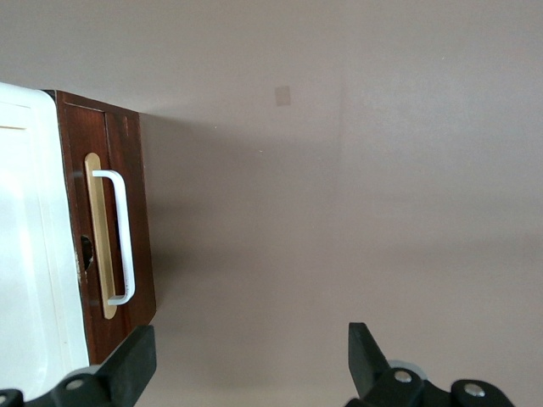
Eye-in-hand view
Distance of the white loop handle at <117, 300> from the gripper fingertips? 319 millimetres away.
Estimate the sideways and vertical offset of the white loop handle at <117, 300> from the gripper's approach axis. Move the gripper 185 millimetres to the left and 106 millimetres down.
